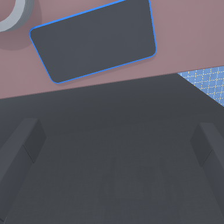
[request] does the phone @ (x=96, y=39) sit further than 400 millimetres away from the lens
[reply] no
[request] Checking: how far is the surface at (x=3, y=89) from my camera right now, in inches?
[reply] The surface at (x=3, y=89) sits about 10 inches away.
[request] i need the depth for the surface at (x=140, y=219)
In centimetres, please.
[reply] 30 centimetres.
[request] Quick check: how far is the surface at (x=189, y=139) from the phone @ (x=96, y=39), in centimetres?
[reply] Approximately 39 centimetres.
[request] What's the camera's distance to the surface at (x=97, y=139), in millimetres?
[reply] I'd estimate 534 millimetres.
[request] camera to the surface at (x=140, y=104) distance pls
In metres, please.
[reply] That's 0.70 metres.
